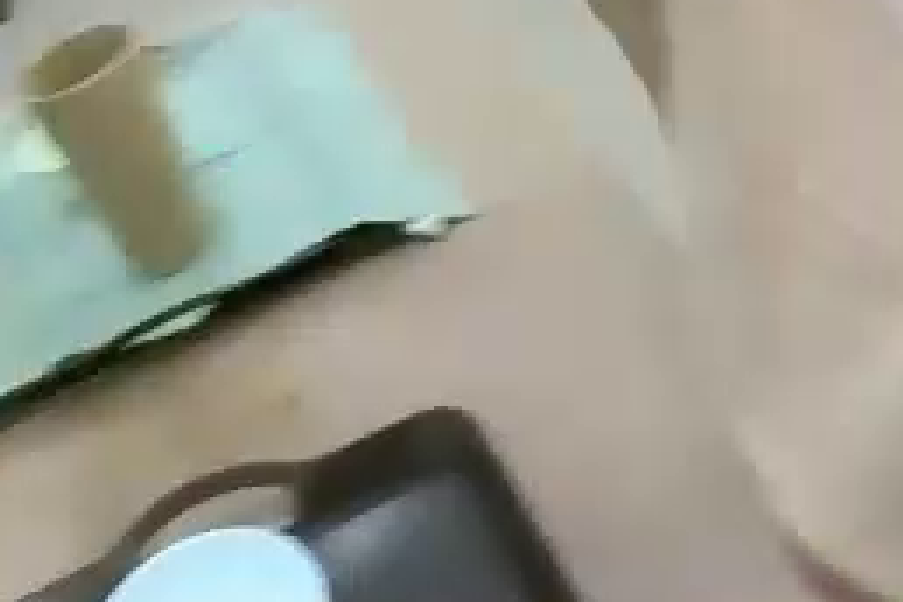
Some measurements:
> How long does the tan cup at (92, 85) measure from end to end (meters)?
0.165
